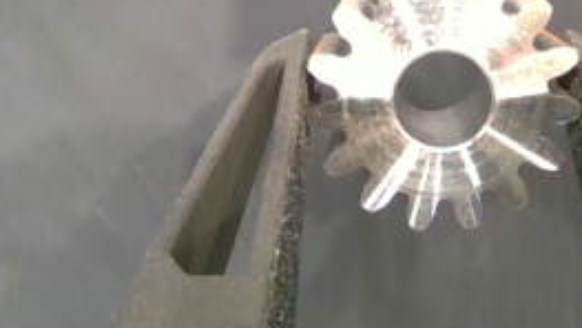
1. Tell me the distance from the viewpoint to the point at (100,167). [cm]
19.5 cm, roughly.
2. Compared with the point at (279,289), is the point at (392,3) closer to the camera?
No
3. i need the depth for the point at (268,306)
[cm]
Looks like 7.6 cm.
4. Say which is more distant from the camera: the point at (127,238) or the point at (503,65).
Probably the point at (127,238).
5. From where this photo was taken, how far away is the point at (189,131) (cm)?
I'd say 18.9 cm.
